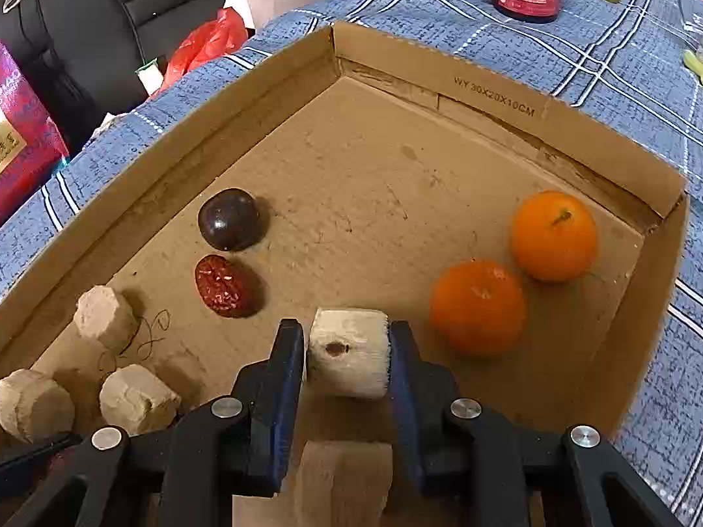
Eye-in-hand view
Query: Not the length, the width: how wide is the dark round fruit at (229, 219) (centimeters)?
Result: My estimate is 2.7 cm.
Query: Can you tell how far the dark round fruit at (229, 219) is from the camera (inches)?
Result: Looks like 6.4 in.
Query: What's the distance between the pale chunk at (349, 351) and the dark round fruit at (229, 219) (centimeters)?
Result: My estimate is 8.0 cm.
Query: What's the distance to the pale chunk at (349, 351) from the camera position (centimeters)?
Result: Somewhere near 11.0 cm.
